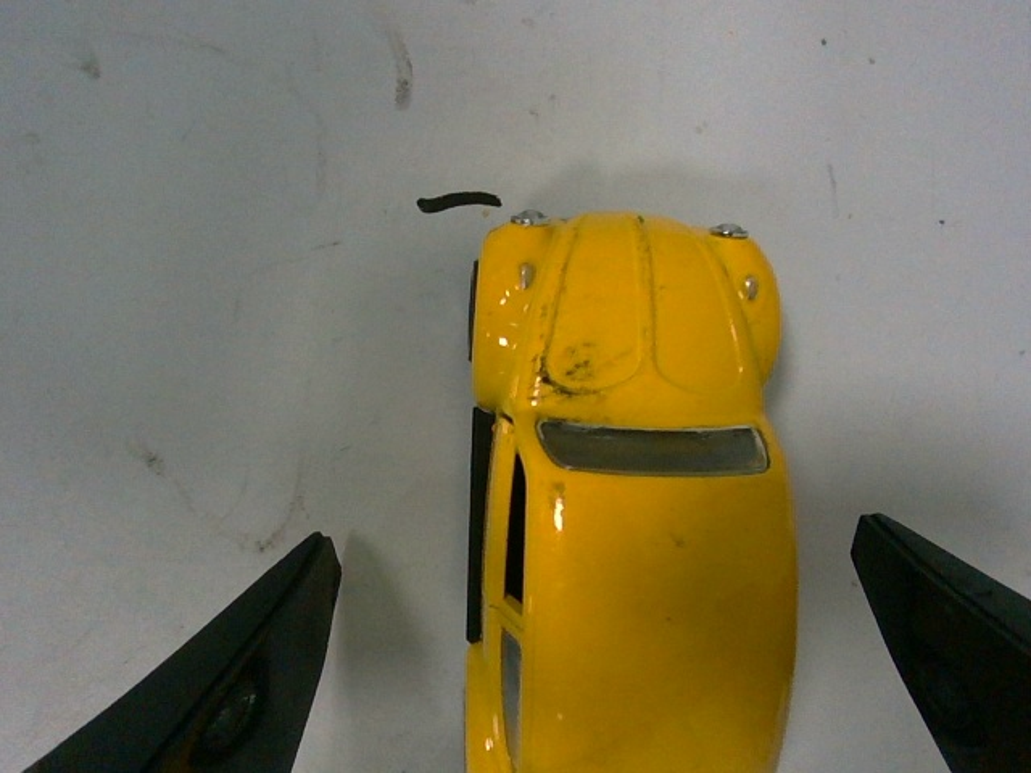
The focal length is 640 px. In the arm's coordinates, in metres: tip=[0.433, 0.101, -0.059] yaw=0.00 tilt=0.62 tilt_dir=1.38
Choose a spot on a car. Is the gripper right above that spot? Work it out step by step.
Car: pixel (635, 516)
Going straight down, the gripper lands at: (566, 538)
Error right in the picture: about 0.004 m
Error up in the picture: about 0.005 m
Picture right, in the arm's axes = (cos(yaw), sin(yaw)) = (cos(0.00), sin(0.00)) = (1.000, 0.000)
Picture up, in the arm's axes = (-sin(yaw), cos(yaw)) = (0.000, 1.000)
Move = error right * picture right + error up * picture up = 0.004 * (1.000, 0.000) + 0.005 * (0.000, 1.000) = (0.004, 0.005) m
Target = tip + move = (0.433, 0.101) + (0.004, 0.005) = (0.437, 0.106) m
Distance to move = sqrt(0.004^2 + 0.005^2) = 0.006 m
Lined up (within 0.02 m)? 0.006 < 0.02, so yes
